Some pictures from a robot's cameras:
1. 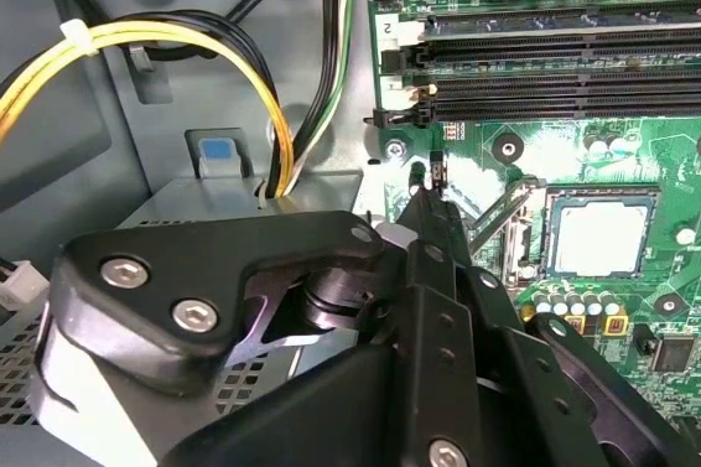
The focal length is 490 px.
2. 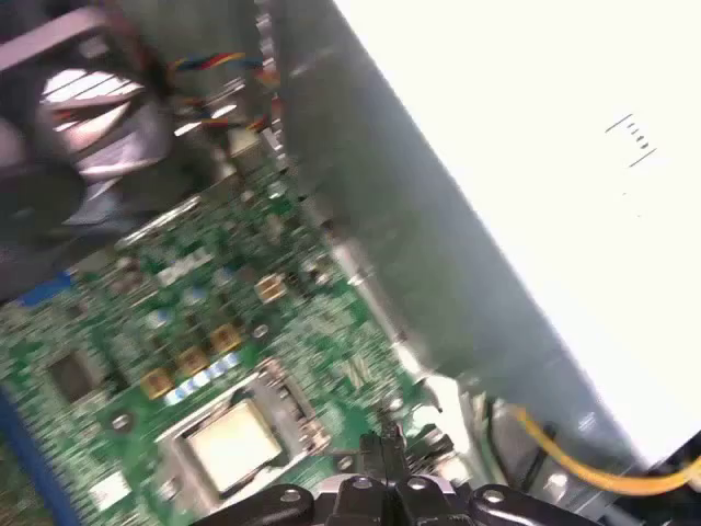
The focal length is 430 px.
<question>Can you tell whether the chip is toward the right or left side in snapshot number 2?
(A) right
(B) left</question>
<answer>(B) left</answer>
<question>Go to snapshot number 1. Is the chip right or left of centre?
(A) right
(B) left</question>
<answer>(A) right</answer>
